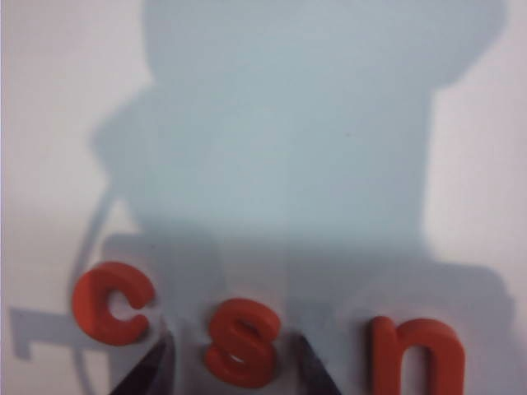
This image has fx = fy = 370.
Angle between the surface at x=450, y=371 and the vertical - 89 deg
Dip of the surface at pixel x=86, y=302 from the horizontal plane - 10 deg
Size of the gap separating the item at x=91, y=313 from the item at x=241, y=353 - 0.7 inches
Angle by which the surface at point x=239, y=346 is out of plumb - 86 deg
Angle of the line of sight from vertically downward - 16 deg
